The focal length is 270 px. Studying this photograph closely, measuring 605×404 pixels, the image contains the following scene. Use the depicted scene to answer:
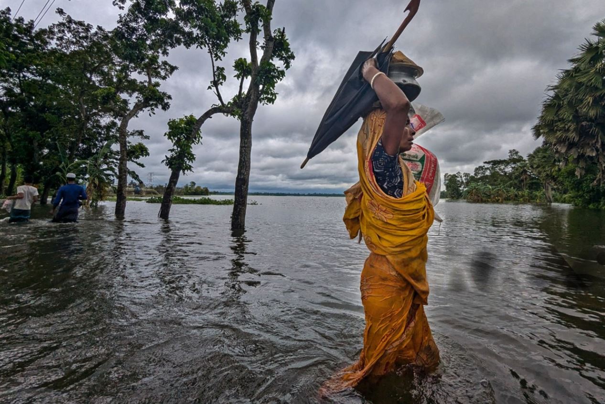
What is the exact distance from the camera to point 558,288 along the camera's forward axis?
183 inches

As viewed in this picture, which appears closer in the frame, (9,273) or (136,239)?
(9,273)

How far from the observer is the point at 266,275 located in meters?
5.27

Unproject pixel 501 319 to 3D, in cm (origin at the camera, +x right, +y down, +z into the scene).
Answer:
(255, 151, 347)

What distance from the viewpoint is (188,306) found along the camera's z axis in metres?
3.52

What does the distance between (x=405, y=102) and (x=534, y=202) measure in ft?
219

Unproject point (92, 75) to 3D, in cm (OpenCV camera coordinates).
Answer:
(-1365, -823, 1759)

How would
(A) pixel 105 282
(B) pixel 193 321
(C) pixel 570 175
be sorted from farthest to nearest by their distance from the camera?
(C) pixel 570 175 → (A) pixel 105 282 → (B) pixel 193 321

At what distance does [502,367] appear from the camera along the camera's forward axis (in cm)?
240

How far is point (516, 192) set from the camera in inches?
2276

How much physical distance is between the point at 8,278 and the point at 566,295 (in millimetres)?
8721

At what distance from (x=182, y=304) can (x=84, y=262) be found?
10.6ft

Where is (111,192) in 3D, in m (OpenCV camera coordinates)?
(-37.07, -1.76, 52.56)

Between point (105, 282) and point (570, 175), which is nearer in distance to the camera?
point (105, 282)

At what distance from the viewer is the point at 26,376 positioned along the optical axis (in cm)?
197

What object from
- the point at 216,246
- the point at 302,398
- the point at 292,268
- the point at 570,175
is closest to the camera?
the point at 302,398

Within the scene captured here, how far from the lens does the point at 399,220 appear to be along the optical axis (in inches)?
71.4

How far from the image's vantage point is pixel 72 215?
29.8 ft

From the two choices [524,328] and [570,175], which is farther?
[570,175]

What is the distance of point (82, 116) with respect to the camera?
1798 cm

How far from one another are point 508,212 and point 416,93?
30767mm

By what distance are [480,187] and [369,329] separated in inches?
2945

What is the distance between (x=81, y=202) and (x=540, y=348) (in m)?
12.0
